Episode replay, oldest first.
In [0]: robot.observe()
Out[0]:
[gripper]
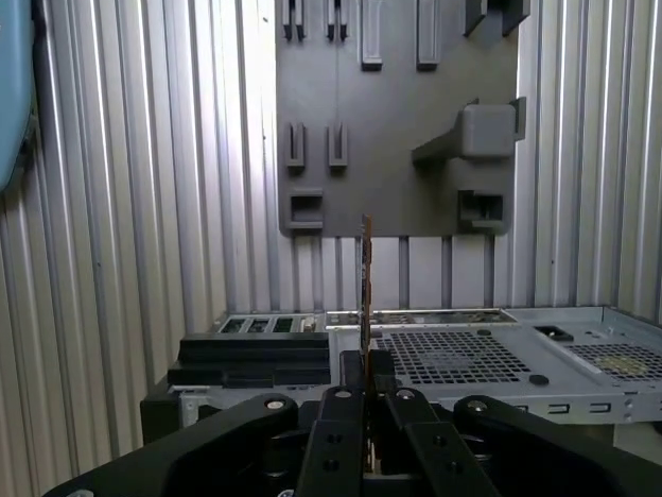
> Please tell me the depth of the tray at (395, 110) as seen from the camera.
about 35.3 centimetres
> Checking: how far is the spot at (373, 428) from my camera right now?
about 12.5 centimetres
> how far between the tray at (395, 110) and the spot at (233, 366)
about 24.3 centimetres
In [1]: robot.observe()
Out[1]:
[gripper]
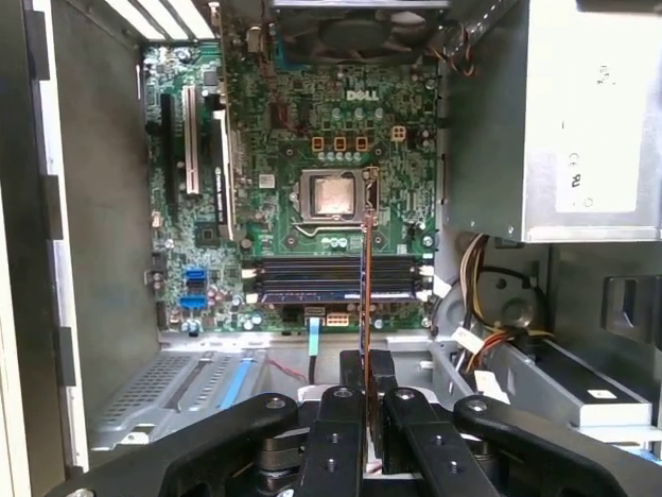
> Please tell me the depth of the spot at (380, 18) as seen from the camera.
about 23.1 centimetres
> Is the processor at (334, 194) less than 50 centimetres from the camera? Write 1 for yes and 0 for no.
1
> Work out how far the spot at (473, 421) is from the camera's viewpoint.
about 10.4 centimetres
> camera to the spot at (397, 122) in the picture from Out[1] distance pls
about 35.6 centimetres
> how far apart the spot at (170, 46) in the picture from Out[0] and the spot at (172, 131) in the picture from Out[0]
about 7.0 centimetres
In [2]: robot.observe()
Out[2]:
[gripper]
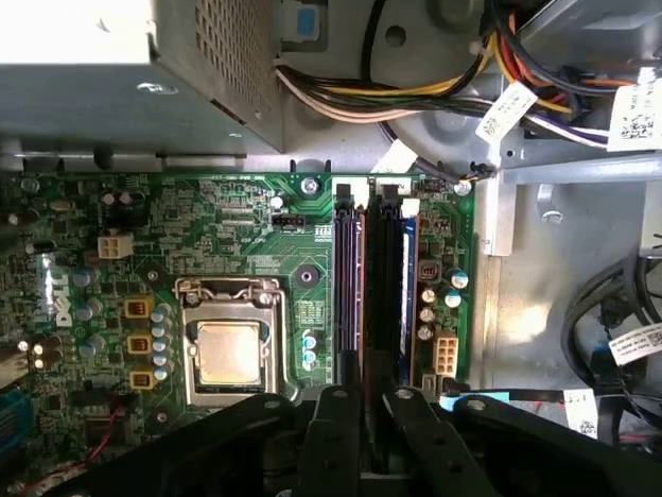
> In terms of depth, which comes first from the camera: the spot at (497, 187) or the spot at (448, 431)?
the spot at (448, 431)
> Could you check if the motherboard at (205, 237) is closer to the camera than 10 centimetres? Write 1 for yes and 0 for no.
0
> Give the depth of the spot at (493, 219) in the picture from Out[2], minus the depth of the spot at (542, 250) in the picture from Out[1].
-17.2 centimetres
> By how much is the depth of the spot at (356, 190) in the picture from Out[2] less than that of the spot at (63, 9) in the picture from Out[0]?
16.1 centimetres
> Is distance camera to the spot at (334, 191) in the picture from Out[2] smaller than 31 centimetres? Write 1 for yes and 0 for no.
1
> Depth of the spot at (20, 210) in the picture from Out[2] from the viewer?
about 20.0 centimetres
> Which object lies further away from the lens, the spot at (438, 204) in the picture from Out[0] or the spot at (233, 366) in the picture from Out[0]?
the spot at (438, 204) in the picture from Out[0]
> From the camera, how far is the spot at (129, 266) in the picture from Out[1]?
about 32.6 centimetres
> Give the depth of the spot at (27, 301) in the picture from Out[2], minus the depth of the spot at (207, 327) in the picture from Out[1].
-16.4 centimetres
